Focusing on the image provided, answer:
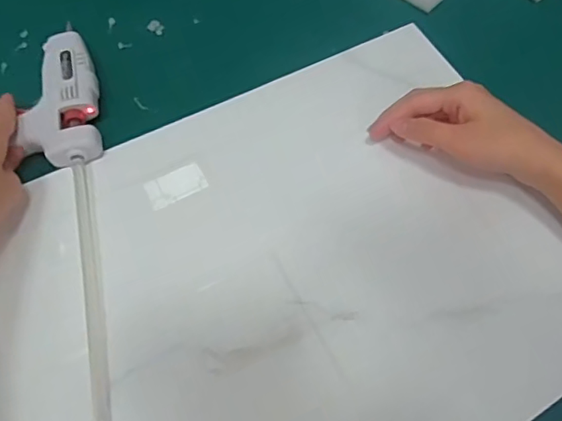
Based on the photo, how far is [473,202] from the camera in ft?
1.237

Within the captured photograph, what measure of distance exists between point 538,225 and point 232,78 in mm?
267

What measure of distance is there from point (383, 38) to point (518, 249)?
21.1 centimetres

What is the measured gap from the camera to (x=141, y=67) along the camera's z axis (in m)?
0.449

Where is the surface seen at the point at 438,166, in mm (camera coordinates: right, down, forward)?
(118, -33, 390)

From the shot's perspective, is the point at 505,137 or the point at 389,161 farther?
the point at 389,161

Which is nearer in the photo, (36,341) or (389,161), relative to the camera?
(36,341)

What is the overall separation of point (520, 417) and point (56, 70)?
1.296 ft

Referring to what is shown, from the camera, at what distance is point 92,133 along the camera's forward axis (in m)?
0.391

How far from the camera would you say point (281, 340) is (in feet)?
1.128

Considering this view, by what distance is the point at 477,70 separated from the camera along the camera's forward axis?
483 mm

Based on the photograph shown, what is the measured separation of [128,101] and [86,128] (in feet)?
0.172

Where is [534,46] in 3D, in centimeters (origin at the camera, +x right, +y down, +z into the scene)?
(23.7, -15.3, 47.3)

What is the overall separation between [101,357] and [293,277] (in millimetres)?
122

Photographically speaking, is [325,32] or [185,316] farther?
[325,32]

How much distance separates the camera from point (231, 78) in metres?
0.450

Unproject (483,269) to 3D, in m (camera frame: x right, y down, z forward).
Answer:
(0.137, 0.040, 0.356)

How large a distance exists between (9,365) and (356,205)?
23.3 cm

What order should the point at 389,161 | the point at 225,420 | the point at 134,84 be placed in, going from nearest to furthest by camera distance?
the point at 225,420 → the point at 389,161 → the point at 134,84

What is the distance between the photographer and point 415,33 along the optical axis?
0.450m

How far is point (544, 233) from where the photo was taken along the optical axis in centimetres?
36.9

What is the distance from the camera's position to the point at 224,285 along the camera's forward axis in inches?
14.20

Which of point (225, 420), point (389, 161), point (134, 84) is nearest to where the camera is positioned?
point (225, 420)
